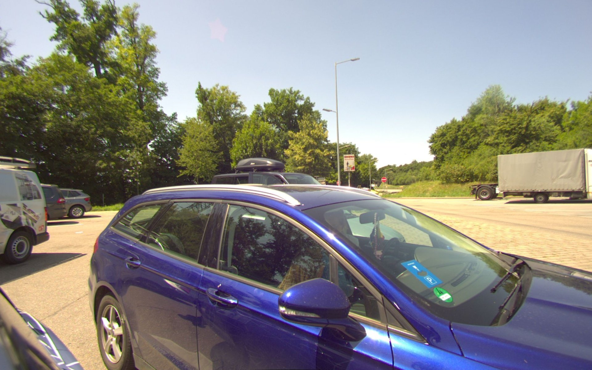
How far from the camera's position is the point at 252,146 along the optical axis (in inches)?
1335

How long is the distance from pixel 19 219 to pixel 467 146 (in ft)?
162

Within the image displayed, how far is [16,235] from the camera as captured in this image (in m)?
6.17

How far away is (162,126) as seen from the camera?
1587 inches

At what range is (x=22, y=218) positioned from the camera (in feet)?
20.8

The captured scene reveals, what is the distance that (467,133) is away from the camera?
44953mm

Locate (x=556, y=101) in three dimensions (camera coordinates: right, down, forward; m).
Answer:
(36.68, -11.11, 42.58)

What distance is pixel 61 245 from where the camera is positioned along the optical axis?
8.19 m

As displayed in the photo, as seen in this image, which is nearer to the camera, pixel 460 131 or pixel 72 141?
pixel 72 141

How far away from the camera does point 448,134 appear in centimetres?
4621

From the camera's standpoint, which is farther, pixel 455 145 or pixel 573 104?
pixel 455 145

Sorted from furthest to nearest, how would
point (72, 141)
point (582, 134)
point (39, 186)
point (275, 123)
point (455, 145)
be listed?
point (275, 123), point (455, 145), point (582, 134), point (72, 141), point (39, 186)

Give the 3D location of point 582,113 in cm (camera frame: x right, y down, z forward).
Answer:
(3247, -769, 3428)

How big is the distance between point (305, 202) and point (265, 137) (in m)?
33.5

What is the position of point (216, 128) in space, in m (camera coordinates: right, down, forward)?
(-11.39, -8.14, 46.75)

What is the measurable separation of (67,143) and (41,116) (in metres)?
3.04

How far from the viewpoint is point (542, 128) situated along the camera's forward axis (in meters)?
34.3

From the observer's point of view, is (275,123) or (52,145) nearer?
(52,145)

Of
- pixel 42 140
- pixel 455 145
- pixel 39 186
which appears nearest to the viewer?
pixel 39 186

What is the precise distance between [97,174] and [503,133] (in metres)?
45.4

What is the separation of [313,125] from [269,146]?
1067 cm

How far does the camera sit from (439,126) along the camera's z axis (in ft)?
168

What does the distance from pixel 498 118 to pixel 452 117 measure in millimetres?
10849
